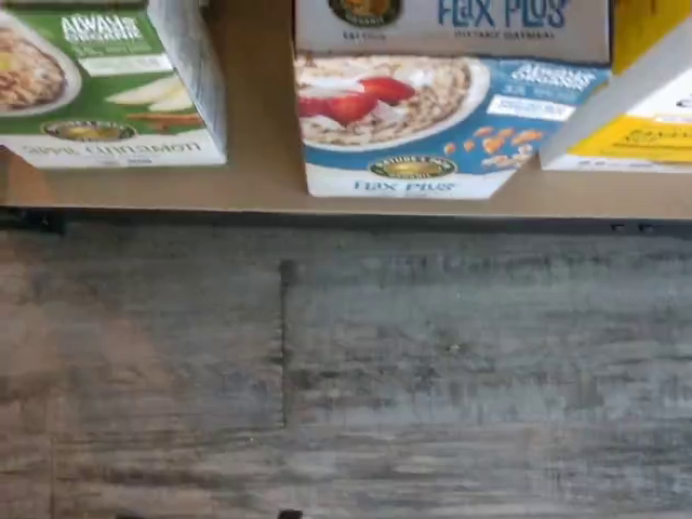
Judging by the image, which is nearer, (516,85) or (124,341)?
(516,85)

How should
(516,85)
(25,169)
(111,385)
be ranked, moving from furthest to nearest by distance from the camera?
(111,385) → (25,169) → (516,85)

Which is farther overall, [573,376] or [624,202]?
[573,376]

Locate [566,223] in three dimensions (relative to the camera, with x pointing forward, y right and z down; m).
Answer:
(0.475, 0.153, -0.035)

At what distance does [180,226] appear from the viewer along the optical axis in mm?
524

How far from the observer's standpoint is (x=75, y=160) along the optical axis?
1.358ft

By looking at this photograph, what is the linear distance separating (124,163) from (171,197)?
0.036 metres

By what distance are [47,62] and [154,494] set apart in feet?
1.138

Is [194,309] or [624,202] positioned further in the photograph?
[194,309]

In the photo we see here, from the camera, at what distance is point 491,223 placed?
47.6 centimetres

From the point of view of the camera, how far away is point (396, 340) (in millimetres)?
520

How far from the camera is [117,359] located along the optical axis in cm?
51.3

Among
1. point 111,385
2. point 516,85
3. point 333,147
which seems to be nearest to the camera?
point 516,85

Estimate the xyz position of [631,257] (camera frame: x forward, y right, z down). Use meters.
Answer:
(0.532, 0.225, -0.011)

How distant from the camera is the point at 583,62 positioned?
0.253 meters

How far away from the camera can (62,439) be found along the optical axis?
508mm

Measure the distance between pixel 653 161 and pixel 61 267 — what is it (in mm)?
440

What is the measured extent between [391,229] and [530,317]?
13.2 cm

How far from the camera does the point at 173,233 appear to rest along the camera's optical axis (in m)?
0.523

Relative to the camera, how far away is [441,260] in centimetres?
52.7

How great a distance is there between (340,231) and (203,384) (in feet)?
0.530

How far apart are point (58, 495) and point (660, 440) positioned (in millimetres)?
471

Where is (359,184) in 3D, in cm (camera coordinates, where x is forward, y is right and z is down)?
(39.8, 0.3, -5.3)
